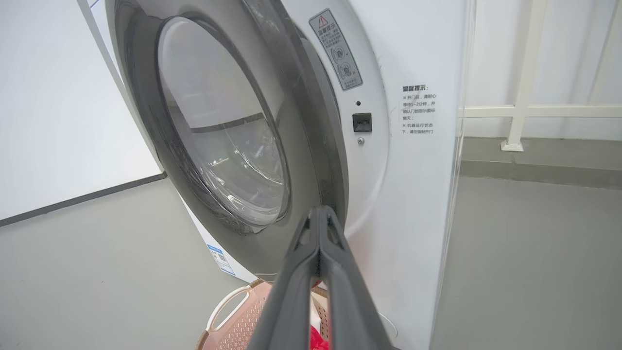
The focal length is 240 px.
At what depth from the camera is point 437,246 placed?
29.8 cm

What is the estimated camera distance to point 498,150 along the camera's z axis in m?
0.990

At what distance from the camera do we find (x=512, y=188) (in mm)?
882

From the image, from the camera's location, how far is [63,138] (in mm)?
1345

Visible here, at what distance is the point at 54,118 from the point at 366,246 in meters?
1.873

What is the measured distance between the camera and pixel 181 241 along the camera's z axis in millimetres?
1001

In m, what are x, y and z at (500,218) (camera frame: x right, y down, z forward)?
(0.613, 0.072, 0.759)

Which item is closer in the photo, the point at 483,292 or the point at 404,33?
the point at 404,33

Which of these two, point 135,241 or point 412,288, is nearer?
point 412,288

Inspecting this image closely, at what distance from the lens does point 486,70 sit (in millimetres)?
944

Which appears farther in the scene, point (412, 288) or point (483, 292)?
point (483, 292)

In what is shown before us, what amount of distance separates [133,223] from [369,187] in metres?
1.358

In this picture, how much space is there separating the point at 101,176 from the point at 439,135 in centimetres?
192.9

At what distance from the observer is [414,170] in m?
0.261

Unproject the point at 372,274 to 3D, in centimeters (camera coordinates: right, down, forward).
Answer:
(10.0, 12.6, 38.7)

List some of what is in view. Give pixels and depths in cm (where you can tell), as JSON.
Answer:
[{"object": "plain white wall", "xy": [48, 97]}, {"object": "dark skirting strip", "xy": [83, 198]}, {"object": "similar step", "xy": [545, 163], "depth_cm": 85.1}]

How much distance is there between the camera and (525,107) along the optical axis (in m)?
0.898

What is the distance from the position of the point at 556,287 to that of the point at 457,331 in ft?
0.899
